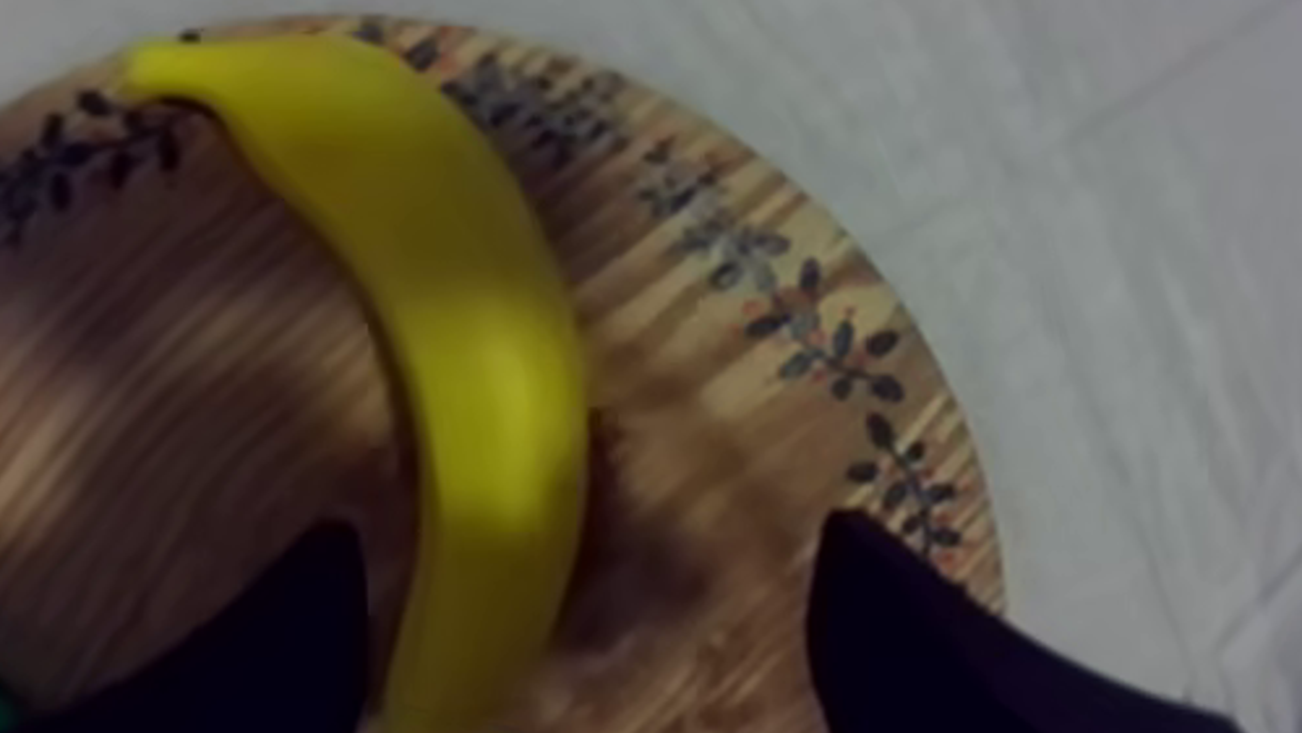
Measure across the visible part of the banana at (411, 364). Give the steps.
True span ≈ 14.0 cm
Edge pixels: (286, 38), (528, 666)
Span in pixels = √((528 − 286)² + (666 − 38)²) = 673 px
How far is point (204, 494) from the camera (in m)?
0.214
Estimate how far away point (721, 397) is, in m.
0.228
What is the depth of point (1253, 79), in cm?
27.2
